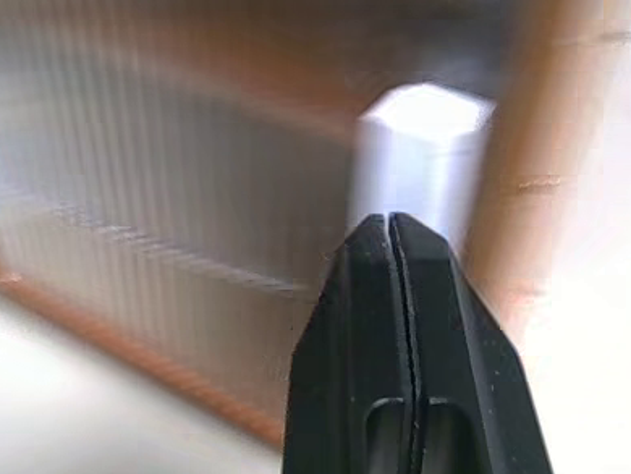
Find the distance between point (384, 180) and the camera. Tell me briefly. Point (384, 180) lies at roughly 0.119 meters from the camera.
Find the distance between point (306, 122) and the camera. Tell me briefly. Point (306, 122) lies at roughly 0.142 meters from the camera.
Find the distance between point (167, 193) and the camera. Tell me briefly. Point (167, 193) lies at roughly 0.177 meters from the camera.
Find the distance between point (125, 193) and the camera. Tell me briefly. Point (125, 193) lies at roughly 0.186 meters from the camera.
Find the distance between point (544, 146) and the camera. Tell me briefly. Point (544, 146) lies at roughly 0.111 meters from the camera.
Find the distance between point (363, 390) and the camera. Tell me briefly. Point (363, 390) lies at roughly 0.071 meters from the camera.
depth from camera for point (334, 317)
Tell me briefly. Along the camera's viewing axis, point (334, 317) is 0.080 meters out.
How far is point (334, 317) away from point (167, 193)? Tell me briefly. Straight-line distance, point (334, 317) to point (167, 193): 0.108 meters.
